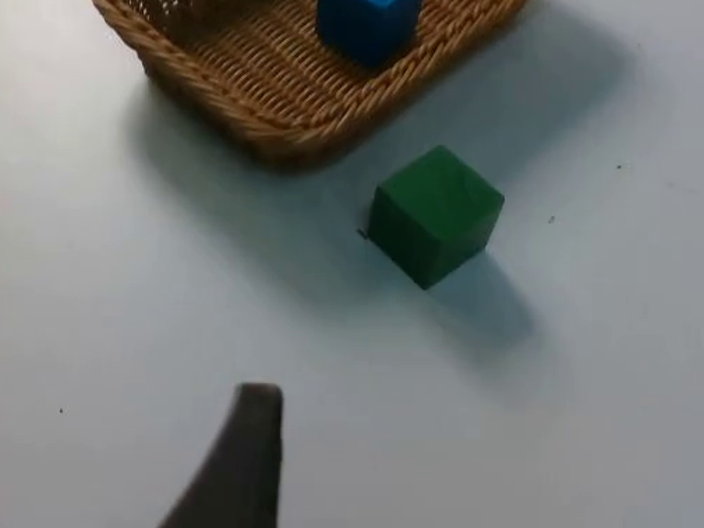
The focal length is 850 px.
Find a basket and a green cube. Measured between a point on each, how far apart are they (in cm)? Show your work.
Basket: at (218, 89), depth ≈ 46.8 cm
Green cube: at (435, 215), depth ≈ 44.3 cm
Gap in the image plane ≈ 13.4 cm
Depth gap = 46.8 − 44.3 = 2.5 cm
Total distance = √(gap in the image plane² + depth gap²) = √(13.4² + 2.5²) = 13.6 cm
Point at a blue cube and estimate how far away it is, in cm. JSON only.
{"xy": [370, 3], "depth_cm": 51.8}
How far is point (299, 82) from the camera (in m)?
0.551
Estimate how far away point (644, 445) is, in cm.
42.6
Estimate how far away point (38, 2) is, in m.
0.605
